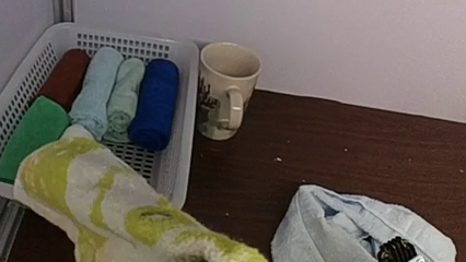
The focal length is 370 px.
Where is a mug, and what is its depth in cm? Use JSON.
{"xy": [226, 84], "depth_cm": 51.4}
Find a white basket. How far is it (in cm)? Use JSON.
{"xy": [8, 109], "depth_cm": 44.3}
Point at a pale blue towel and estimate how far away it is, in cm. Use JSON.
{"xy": [89, 111], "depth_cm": 49.7}
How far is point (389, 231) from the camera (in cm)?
45.3
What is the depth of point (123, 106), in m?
0.520
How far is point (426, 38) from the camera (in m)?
0.639
